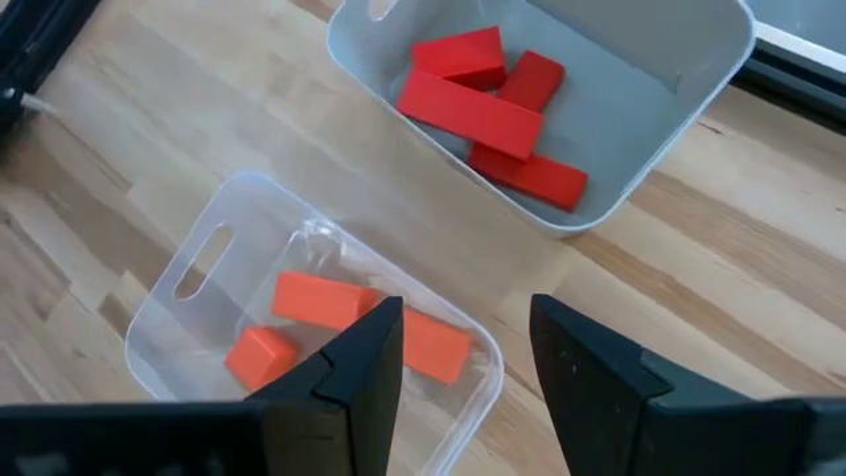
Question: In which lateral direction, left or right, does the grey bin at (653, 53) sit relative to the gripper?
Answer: right

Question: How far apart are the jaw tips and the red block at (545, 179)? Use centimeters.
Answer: 18.6 centimeters

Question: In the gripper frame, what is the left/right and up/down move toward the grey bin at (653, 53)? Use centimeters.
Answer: right by 13.0 centimeters, up by 7.1 centimeters

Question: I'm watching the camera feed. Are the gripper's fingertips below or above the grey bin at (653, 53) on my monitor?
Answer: below

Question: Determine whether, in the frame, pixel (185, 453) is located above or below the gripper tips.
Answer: below

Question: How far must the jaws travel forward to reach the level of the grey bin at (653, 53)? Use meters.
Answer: 0.198 meters

